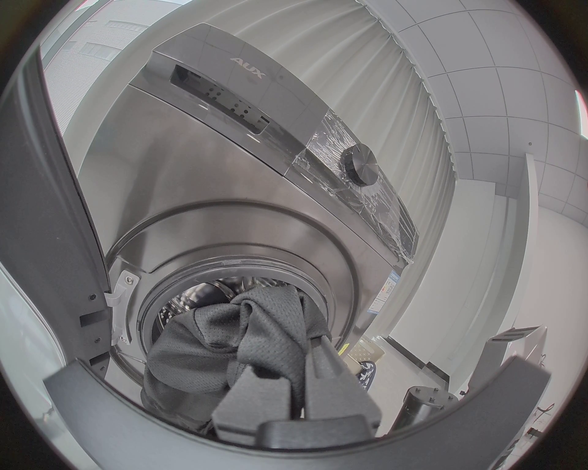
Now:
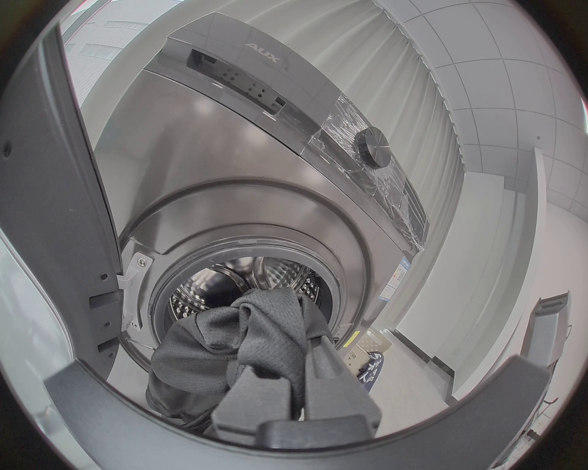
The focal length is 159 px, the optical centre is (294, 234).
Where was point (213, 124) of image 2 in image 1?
[197, 145]
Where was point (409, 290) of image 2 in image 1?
[402, 297]
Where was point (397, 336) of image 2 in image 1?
[390, 343]
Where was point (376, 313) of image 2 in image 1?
[367, 323]
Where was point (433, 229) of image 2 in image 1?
[424, 237]
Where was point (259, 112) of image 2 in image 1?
[243, 134]
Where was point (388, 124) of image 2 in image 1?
[379, 135]
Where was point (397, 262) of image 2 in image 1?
[386, 276]
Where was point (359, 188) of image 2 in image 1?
[346, 206]
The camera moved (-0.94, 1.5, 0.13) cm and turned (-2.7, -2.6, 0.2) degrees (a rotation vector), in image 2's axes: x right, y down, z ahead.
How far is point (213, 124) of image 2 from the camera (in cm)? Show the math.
Match in image 1: (197, 145)
Lens distortion: too large to triangulate
Estimated depth ≈ 12.2 cm
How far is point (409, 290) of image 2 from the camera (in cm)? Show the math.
Match in image 1: (402, 297)
Lens distortion: too large to triangulate
Estimated depth ≈ 160.8 cm
